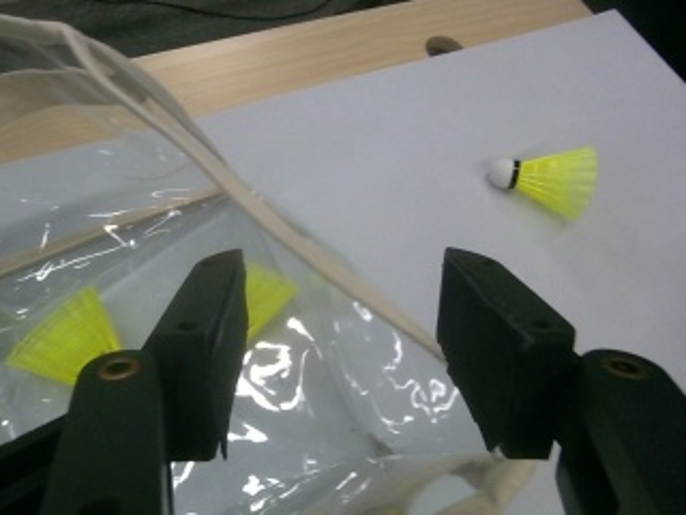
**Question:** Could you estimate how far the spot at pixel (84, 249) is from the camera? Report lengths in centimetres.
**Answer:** The depth is 31.5 centimetres.

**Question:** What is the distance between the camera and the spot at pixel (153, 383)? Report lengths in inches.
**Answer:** Roughly 2.5 inches.

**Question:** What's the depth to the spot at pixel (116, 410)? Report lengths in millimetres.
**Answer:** About 57 millimetres from the camera.

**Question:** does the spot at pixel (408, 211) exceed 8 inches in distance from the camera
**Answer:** Yep.

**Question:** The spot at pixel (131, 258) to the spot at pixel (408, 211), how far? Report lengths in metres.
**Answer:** It comes to 0.229 metres.

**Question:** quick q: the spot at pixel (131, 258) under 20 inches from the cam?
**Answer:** Yep.

